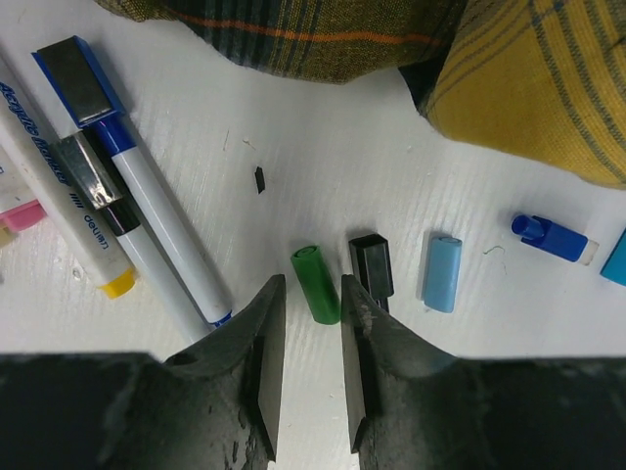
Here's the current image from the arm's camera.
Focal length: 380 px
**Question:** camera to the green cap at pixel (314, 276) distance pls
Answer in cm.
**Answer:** 14.5 centimetres

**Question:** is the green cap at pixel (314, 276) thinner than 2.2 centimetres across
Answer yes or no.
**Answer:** Yes

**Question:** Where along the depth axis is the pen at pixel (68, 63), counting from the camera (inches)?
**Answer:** 4.2 inches

